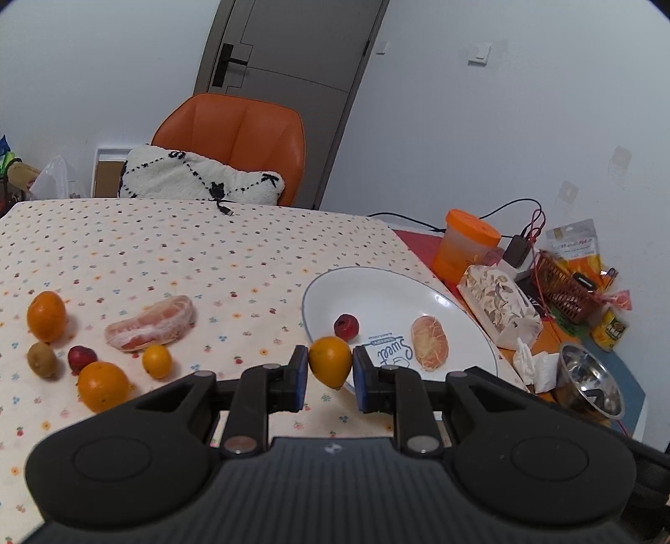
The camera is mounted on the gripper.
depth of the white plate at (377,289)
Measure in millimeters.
356 mm
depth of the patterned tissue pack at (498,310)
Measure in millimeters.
374 mm
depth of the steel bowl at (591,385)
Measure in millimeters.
318 mm
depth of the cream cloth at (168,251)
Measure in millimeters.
332 mm
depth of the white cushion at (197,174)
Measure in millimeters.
730 mm
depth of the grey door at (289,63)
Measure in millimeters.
1326 mm
